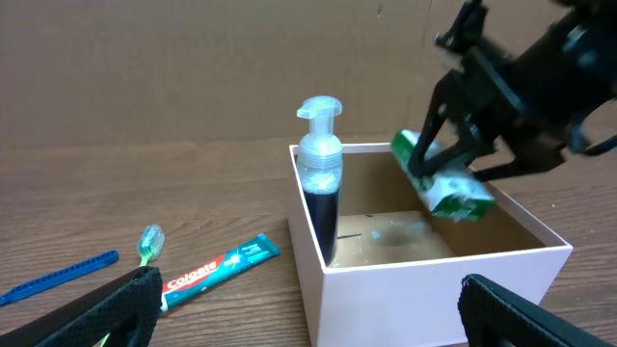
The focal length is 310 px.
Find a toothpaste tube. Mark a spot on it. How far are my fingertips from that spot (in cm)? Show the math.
Where the fingertips would meet: at (305, 285), depth ≈ 9.5 cm
Toothpaste tube: at (245, 256), depth ≈ 32.0 cm
Ahead = object depth − fingertip depth = 32.0 − 9.5 = 22.5 cm
Right of the fingertips ≈ -6.4 cm
Down from the fingertips ≈ 5.0 cm
Straight-line distance = √(ahead² + right² + down²) = √(22.5² + (-6.4)² + 5.0²) = 23.9 cm
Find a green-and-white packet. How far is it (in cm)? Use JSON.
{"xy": [455, 196], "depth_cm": 23.9}
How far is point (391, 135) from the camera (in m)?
0.671
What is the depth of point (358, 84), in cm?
60.8
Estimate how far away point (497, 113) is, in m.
0.207
